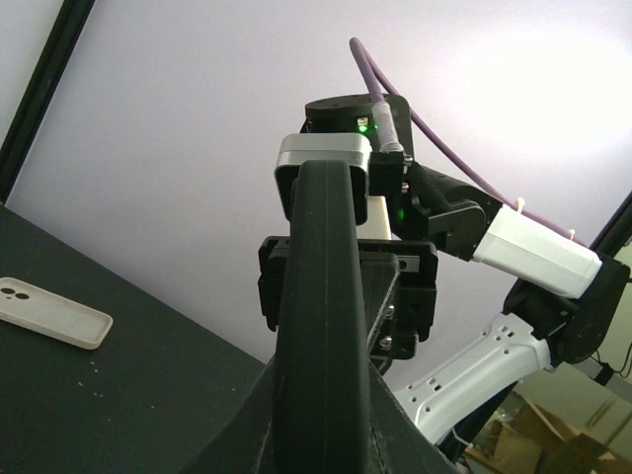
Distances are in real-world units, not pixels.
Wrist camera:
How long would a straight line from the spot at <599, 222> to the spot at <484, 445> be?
~253.1 cm
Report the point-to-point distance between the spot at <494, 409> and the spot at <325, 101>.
~67.0 cm
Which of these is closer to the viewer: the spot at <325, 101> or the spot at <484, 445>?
the spot at <325, 101>
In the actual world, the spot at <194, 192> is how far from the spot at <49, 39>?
~36.2 cm
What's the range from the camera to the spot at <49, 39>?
~67.7 cm
